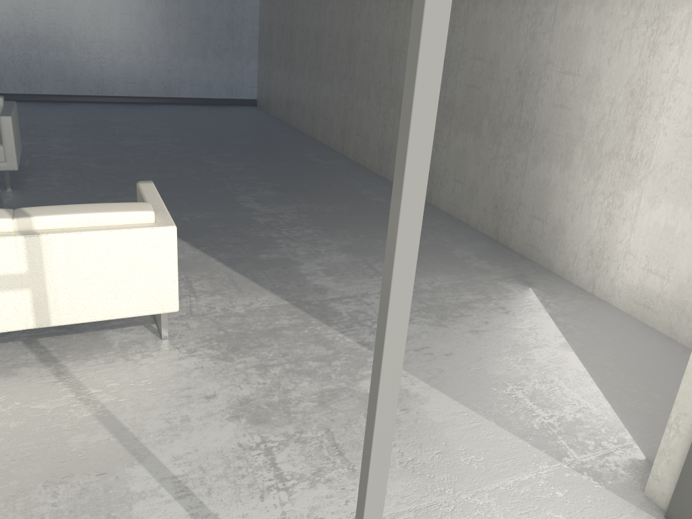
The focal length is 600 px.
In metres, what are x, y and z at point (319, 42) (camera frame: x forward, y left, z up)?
(7.56, 0.33, 2.74)

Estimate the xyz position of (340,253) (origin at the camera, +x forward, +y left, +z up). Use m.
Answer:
(4.19, 0.04, 0.04)

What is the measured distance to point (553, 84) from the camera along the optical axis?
4.04 metres

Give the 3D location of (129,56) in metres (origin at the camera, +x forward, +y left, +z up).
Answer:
(9.17, 3.31, 3.11)

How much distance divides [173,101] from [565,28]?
7219 mm

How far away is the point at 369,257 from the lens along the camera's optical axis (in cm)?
416

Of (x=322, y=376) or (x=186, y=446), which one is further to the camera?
(x=322, y=376)

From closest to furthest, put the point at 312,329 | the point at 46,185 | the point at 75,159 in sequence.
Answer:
1. the point at 312,329
2. the point at 46,185
3. the point at 75,159

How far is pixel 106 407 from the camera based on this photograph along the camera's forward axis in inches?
95.3

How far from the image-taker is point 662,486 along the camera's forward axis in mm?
2133

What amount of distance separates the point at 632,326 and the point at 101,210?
2945 mm

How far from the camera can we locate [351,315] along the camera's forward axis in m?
3.34

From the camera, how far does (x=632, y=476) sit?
2.29 meters

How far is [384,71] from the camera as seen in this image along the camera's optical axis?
20.1 feet

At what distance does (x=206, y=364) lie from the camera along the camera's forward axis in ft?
9.07

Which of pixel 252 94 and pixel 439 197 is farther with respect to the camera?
pixel 252 94

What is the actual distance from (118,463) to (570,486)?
64.7 inches

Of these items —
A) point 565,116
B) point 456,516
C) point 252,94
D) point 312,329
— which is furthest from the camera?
point 252,94

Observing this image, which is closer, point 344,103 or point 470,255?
point 470,255

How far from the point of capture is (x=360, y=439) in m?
2.36

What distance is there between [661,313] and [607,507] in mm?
1680

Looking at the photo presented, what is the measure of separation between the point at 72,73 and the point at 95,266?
751 centimetres

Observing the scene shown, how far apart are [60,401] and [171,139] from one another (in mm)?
5280
